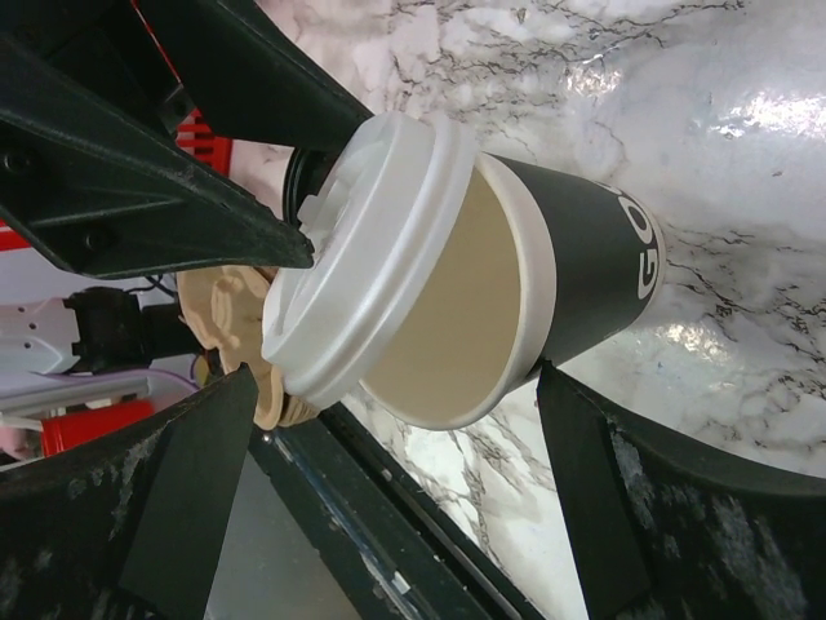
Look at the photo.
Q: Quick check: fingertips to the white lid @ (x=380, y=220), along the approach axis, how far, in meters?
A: Approx. 0.01 m
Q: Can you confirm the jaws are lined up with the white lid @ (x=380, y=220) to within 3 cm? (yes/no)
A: No
